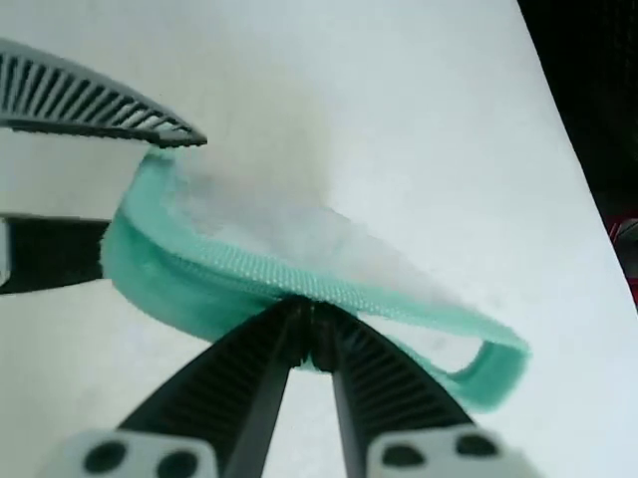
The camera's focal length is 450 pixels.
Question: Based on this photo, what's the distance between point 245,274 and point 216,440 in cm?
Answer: approx. 5.7 centimetres

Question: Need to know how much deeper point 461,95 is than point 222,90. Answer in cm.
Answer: approx. 5.1 centimetres

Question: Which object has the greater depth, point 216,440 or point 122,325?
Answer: point 122,325

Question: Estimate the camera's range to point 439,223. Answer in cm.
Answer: approx. 33.8 centimetres

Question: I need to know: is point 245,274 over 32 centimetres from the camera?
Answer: no

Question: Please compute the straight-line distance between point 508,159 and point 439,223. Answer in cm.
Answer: approx. 7.7 centimetres

